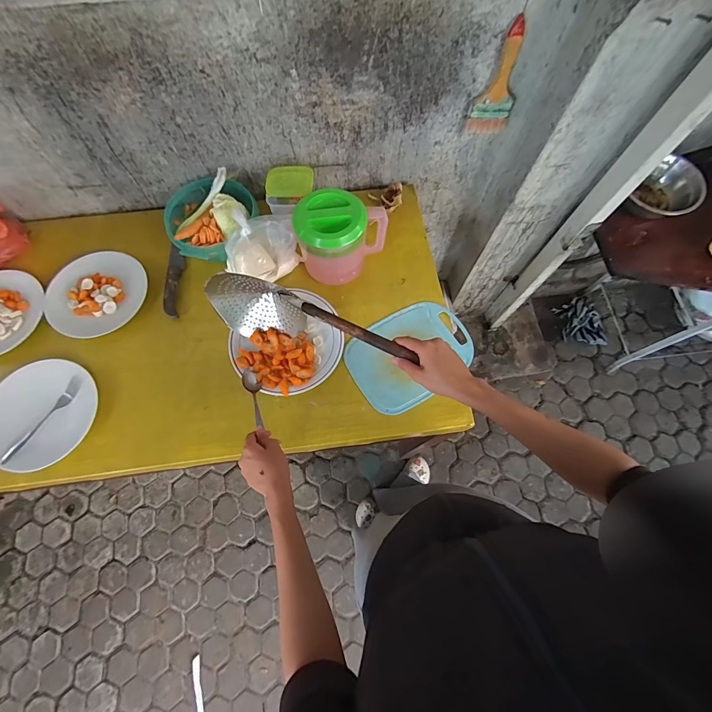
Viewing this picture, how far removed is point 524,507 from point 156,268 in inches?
59.20

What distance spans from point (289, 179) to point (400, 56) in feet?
0.976

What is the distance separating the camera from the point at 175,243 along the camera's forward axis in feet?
2.378

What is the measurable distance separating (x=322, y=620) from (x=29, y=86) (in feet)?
3.077

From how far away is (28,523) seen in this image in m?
1.327

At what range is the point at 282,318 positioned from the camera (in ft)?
2.123

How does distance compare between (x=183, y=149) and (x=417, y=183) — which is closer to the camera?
(x=183, y=149)

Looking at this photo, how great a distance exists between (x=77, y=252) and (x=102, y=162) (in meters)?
0.224

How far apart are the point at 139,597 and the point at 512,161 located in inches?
71.76

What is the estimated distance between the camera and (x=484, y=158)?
870 mm

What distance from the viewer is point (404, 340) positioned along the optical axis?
507 mm

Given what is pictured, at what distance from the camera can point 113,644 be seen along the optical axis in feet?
3.995

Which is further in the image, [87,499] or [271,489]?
[87,499]

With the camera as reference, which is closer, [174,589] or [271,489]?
[271,489]

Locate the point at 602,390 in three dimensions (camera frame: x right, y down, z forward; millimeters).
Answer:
(1119, 157, 1568)

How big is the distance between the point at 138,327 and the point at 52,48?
459 mm

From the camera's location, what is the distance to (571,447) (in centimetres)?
41.2

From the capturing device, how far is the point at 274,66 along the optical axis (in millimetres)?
607

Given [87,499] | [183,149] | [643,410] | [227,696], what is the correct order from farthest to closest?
[643,410]
[87,499]
[227,696]
[183,149]

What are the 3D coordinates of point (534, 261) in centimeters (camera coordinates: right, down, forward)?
(58.9, -31.2, 113.8)

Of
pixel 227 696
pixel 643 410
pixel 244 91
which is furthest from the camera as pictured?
pixel 643 410

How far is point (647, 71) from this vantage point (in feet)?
1.940

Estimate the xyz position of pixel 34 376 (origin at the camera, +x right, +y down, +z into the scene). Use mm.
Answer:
(-604, 38, 650)
